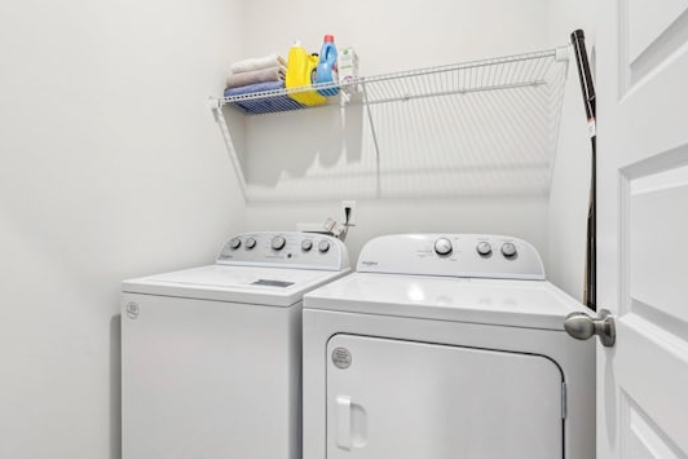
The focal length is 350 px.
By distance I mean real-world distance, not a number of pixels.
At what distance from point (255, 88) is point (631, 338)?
1.74m

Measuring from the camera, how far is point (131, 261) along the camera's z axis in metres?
1.35

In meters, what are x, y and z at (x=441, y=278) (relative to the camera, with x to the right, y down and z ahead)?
(0.38, 0.19, 1.37)

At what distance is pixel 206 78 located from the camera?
1786mm

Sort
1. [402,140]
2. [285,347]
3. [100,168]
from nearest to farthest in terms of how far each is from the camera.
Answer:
[285,347] < [100,168] < [402,140]

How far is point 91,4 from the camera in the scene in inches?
48.3

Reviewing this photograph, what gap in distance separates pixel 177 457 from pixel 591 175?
1.55m

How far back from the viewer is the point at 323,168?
1.95 meters

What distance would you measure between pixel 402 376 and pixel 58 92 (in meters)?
1.38

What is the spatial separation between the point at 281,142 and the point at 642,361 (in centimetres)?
185

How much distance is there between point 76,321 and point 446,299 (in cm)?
122

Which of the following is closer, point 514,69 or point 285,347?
point 285,347

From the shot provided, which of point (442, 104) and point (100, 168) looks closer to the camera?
point (100, 168)

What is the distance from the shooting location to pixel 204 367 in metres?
1.11

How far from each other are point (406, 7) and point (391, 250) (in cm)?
126

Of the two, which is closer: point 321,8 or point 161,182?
point 161,182

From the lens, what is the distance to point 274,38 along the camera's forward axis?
2.05 metres

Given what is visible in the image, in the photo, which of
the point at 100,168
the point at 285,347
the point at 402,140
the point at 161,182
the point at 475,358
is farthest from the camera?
the point at 402,140

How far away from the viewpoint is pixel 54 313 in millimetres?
1101

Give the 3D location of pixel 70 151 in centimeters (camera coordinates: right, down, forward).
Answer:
(-91, -26, 115)

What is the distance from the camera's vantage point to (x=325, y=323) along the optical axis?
3.27ft

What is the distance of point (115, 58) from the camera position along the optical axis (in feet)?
4.31

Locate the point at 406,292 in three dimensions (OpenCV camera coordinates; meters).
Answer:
(0.20, 0.20, 1.10)
